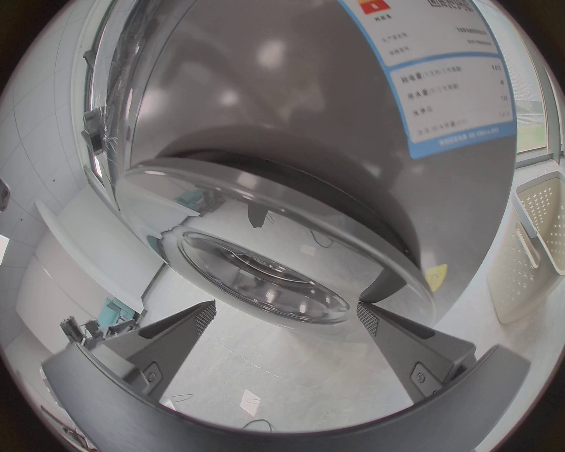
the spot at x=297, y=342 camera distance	0.54 m.
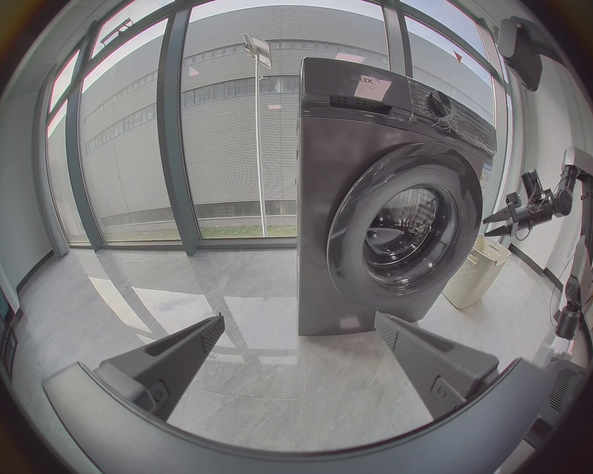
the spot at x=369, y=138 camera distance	0.25 m.
